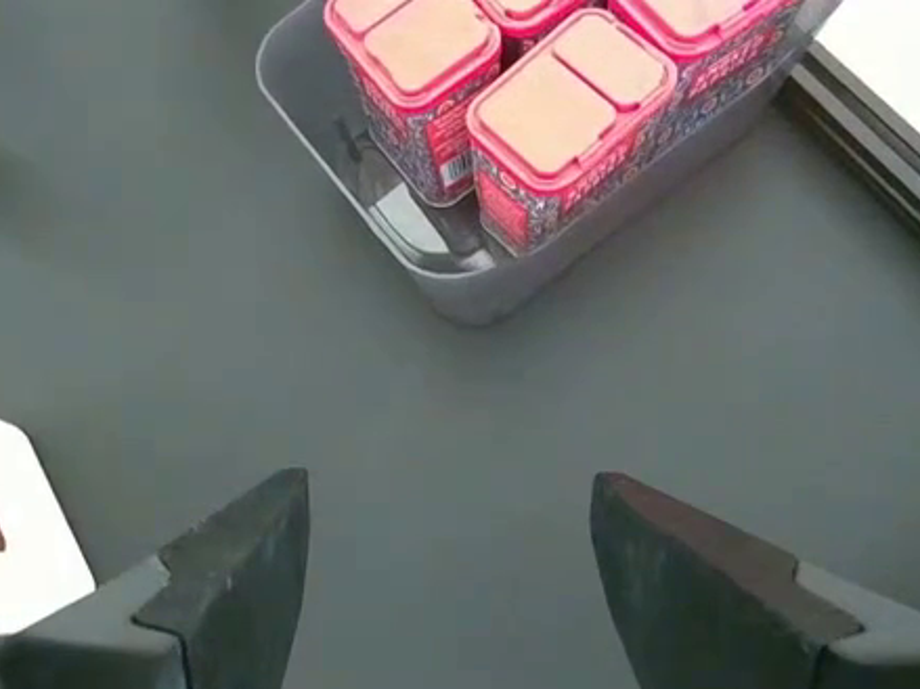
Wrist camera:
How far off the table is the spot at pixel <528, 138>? around 88 millimetres
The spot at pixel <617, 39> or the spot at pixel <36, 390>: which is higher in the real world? the spot at pixel <617, 39>
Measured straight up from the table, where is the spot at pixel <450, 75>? around 86 millimetres
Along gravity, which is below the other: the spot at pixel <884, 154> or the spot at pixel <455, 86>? the spot at pixel <884, 154>
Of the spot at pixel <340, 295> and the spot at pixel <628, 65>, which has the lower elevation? the spot at pixel <340, 295>
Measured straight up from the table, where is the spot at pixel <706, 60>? around 83 millimetres
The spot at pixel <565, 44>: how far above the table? around 88 millimetres
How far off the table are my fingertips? around 188 millimetres
